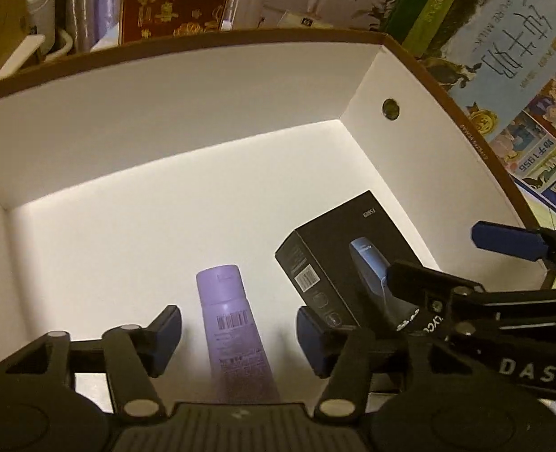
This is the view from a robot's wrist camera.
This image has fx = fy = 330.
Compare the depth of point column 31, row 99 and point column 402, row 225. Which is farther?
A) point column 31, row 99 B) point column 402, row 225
B
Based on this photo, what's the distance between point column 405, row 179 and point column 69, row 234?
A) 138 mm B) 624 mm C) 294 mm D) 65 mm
C
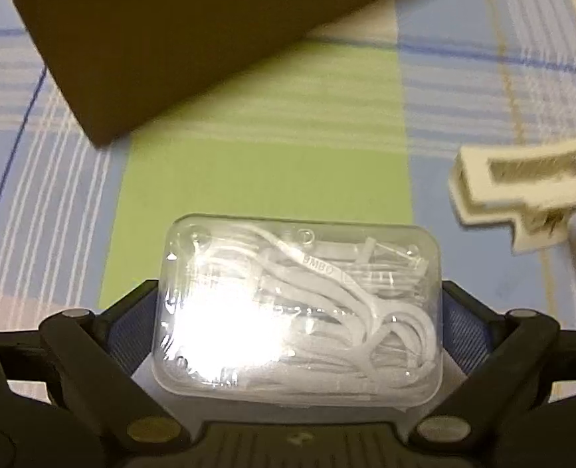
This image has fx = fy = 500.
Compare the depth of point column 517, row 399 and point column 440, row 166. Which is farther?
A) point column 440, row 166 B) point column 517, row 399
A
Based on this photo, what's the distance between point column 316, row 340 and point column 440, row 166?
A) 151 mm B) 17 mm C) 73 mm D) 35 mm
A
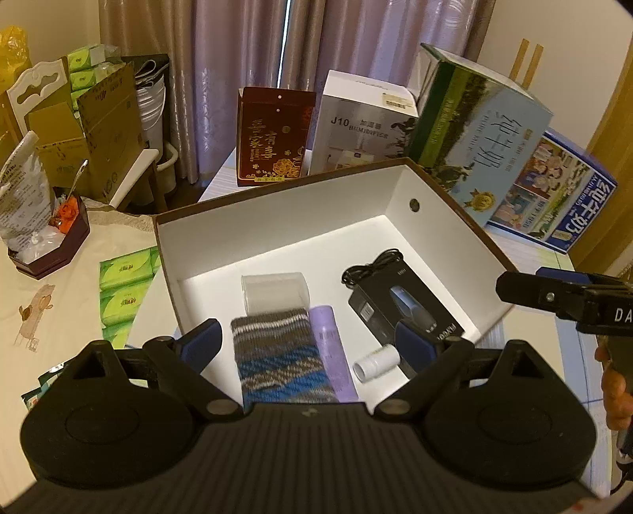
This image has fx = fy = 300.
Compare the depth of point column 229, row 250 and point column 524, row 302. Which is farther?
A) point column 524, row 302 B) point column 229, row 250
B
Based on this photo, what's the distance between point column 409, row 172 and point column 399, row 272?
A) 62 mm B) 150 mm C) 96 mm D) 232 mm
B
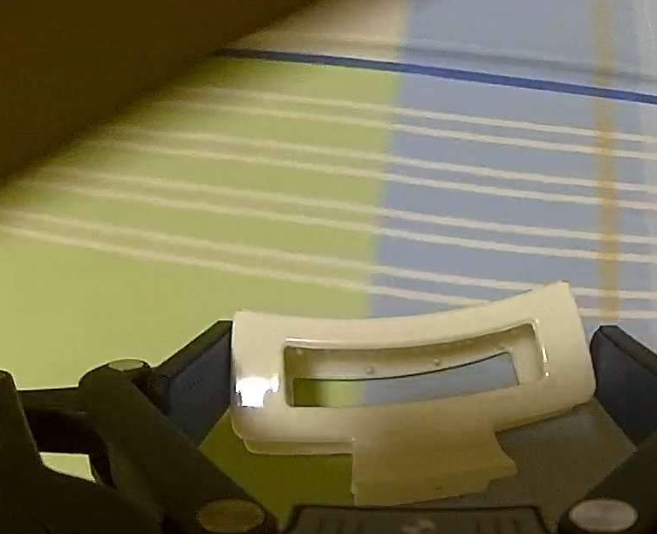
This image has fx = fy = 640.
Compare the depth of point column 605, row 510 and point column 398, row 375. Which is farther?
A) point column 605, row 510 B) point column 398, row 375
B
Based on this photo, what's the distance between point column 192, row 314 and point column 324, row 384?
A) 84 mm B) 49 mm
B
